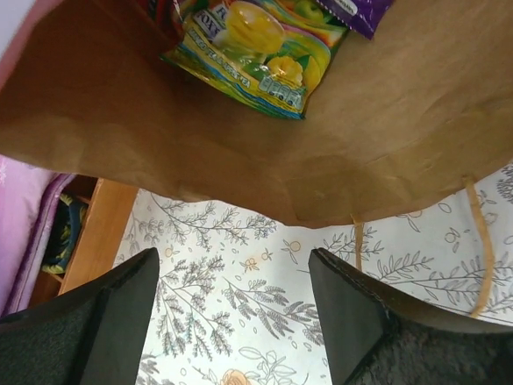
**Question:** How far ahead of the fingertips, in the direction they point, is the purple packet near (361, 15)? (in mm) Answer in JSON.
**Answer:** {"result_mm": 208}

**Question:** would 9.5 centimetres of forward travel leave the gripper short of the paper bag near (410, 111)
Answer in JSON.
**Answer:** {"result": true}

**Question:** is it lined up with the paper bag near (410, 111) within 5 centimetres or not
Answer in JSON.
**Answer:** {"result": false}

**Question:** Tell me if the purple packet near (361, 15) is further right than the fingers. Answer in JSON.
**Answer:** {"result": true}

